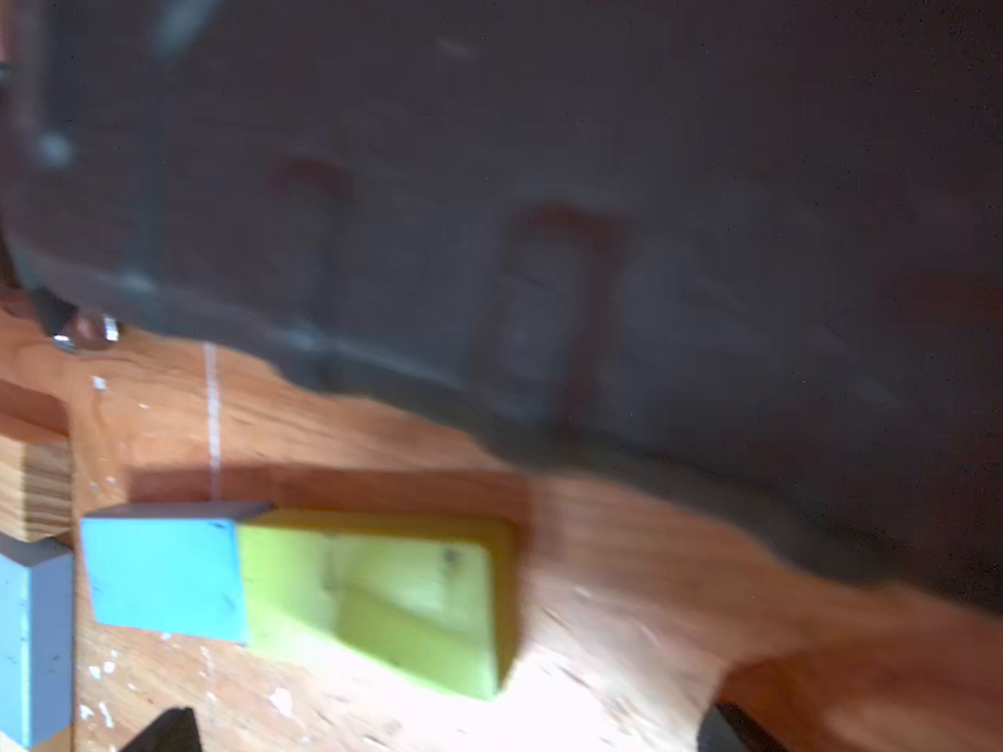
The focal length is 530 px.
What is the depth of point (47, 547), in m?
0.173
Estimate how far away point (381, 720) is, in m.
0.131
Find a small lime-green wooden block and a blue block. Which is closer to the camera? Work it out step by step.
Small lime-green wooden block: at (391, 591), depth ≈ 10.7 cm
Blue block: at (22, 574), depth ≈ 16.3 cm
Depths: 10.7 < 16.3
Closer to the camera: small lime-green wooden block
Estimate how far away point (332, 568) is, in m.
0.113
